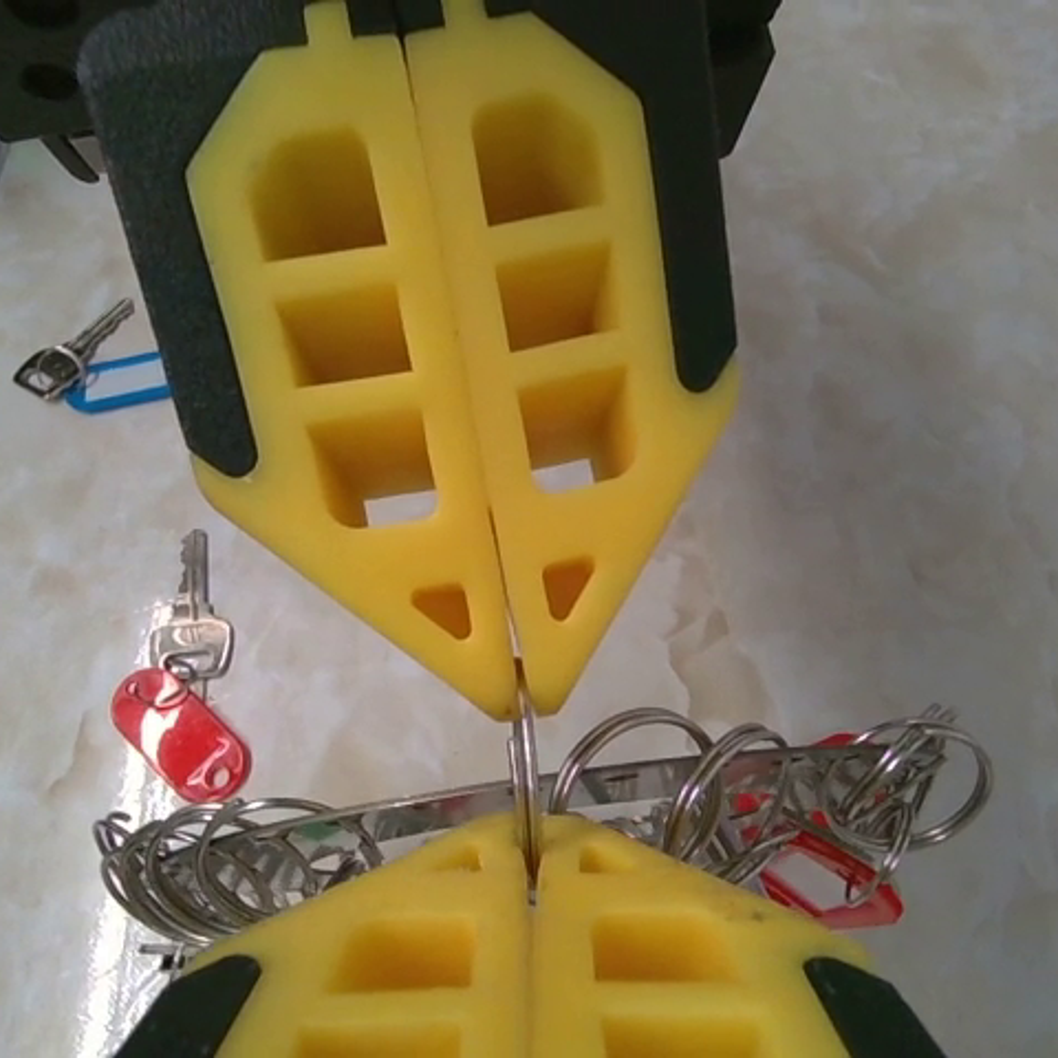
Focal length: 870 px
**Question:** With fingers that open to 0.048 metres, is the red key @ (162, 717) too wide for the gripper to close around it? Write 1 for yes and 0 for no.
**Answer:** 0

**Question:** Which horizontal direction must the red key @ (162, 717) itself travel to be centred in the picture?
**Answer:** right

**Question:** The camera is staying still. Which way should the slim key @ (54, 369) move so it's centred from side to side in the photo?
**Answer:** right

